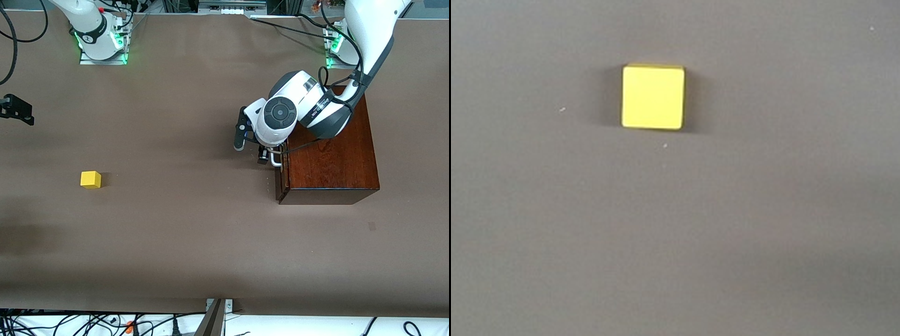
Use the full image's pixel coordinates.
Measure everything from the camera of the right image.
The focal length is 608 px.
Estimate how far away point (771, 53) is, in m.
0.54
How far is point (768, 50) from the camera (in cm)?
54.2
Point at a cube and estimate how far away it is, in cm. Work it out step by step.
Pixel: (653, 97)
Edge pixels: (620, 95), (686, 99)
Apparent size = √((686 - 620)² + (99 - 95)²) = 66 px
Actual size ≈ 5.4 cm
Depth = focal length · actual size / apparent size = 608 · 5.4 / 66 = 49.7 cm
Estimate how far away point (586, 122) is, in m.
0.56
